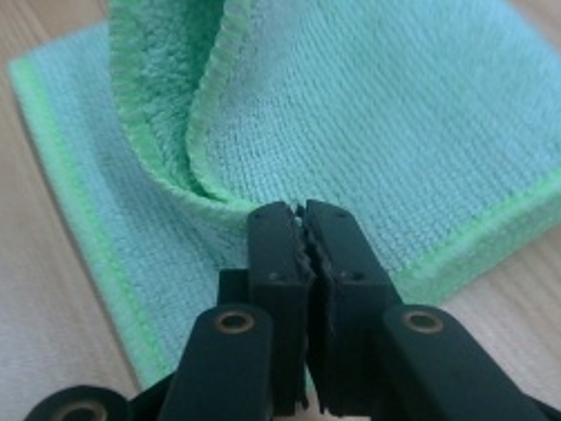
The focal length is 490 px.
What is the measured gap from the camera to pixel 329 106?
13.7cm

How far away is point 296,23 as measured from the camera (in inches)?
5.39

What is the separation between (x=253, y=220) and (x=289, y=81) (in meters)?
0.058

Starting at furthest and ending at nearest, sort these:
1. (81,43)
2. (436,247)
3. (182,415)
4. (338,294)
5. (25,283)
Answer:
(81,43), (25,283), (436,247), (338,294), (182,415)

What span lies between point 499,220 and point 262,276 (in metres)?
0.059

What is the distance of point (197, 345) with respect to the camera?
65 millimetres

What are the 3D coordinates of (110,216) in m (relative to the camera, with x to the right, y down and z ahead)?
(-0.044, 0.001, 0.123)

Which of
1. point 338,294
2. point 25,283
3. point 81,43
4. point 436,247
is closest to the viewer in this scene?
point 338,294

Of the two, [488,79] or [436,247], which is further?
[488,79]

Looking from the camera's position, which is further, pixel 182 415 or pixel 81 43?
pixel 81 43

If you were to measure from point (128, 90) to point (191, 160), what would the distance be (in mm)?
23

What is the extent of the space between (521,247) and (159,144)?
9.1 cm

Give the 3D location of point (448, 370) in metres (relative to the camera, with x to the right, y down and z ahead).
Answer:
(0.021, 0.020, 0.061)

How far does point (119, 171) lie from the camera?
132 millimetres

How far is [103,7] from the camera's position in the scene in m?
0.171

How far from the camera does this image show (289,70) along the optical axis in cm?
13.9

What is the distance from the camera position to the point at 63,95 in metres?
0.154

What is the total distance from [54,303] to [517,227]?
0.377 ft

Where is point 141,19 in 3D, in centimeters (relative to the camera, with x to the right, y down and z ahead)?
(-3.2, -4.4, 11.0)

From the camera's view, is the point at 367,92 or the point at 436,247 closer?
the point at 436,247

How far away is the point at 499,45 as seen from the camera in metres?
0.133

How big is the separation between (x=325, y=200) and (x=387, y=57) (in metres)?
0.049

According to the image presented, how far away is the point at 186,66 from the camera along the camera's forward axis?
12.3 centimetres
